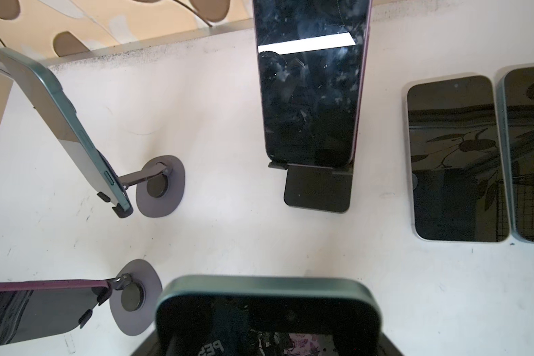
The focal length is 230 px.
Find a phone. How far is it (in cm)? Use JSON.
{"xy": [310, 34], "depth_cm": 14.2}
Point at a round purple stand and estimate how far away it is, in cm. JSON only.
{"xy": [134, 321], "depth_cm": 29.2}
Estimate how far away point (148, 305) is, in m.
0.290
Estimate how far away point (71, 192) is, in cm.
37.4
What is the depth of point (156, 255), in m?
0.302
